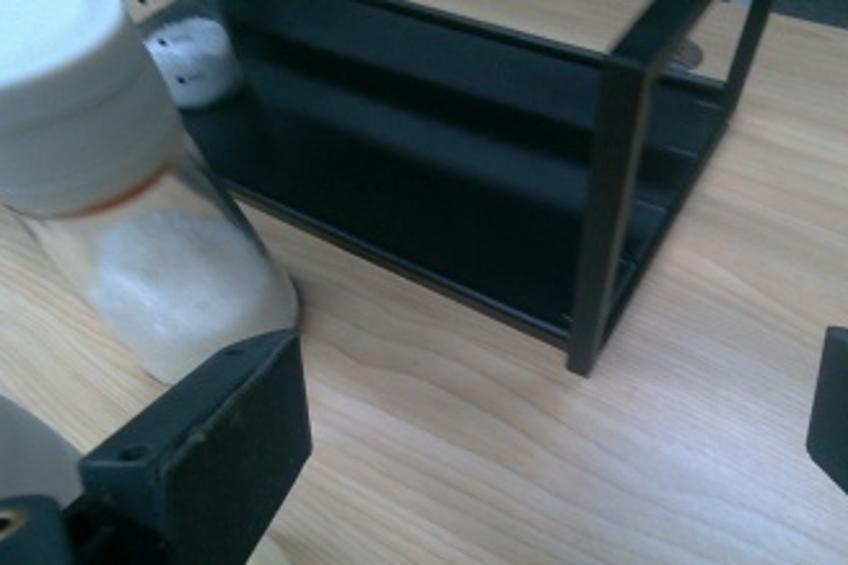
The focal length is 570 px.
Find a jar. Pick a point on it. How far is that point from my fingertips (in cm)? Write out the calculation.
Where the fingertips would meet: at (547, 344), depth ≈ 11.2 cm
Jar: at (73, 146), depth ≈ 14.0 cm
Ahead = object depth − fingertip depth = 14.0 − 11.2 = 2.8 cm
Right of the fingertips ≈ -11.6 cm
Down from the fingertips ≈ -4.8 cm
Straight-line distance = √(ahead² + right² + down²) = √(2.8² + (-11.6)² + (-4.8)²) = 12.9 cm
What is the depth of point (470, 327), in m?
0.224
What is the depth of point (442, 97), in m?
0.309
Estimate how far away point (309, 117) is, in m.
0.301
